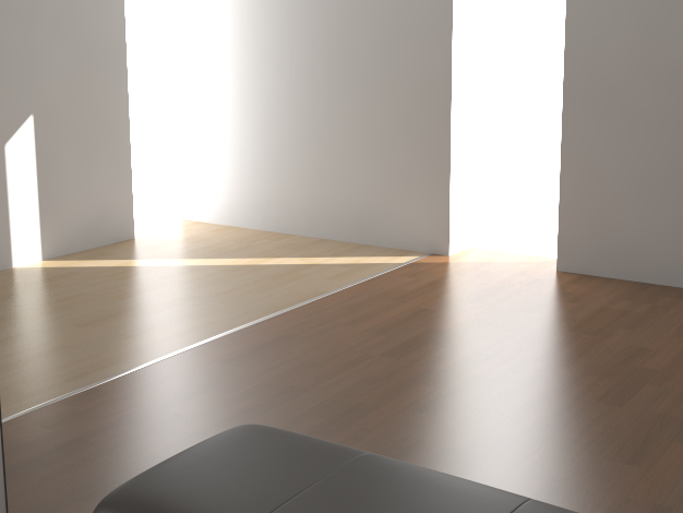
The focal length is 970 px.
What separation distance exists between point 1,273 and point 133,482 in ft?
12.4

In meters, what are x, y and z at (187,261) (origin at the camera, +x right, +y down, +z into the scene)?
(-0.97, 0.03, 6.06)

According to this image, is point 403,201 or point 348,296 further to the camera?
point 403,201

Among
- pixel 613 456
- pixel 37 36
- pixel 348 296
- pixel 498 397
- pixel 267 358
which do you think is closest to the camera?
pixel 613 456

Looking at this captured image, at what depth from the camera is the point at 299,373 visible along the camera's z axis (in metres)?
4.08

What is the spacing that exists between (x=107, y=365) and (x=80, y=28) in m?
2.82

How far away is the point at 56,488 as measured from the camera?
3044mm

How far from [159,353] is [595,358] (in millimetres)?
1907

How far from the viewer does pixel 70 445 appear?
3.36m

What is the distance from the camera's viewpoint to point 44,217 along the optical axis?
6054mm

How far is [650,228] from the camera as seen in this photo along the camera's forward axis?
547 cm

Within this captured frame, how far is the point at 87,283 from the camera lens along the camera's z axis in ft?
18.1

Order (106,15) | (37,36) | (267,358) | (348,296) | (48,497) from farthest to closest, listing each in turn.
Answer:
(106,15) > (37,36) > (348,296) > (267,358) > (48,497)

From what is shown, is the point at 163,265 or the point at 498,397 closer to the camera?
the point at 498,397

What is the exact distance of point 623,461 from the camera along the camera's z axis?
3.29m

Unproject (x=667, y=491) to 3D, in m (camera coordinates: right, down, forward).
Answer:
(0.99, 0.72, 3.08)

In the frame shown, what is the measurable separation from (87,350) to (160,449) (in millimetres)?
1167

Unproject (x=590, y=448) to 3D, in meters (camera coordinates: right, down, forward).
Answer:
(0.84, 0.65, 3.39)

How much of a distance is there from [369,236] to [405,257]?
0.42 meters

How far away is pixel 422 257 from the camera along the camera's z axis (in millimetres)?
6163

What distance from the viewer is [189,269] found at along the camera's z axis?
19.2ft

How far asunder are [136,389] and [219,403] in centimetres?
38

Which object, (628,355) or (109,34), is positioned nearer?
(628,355)
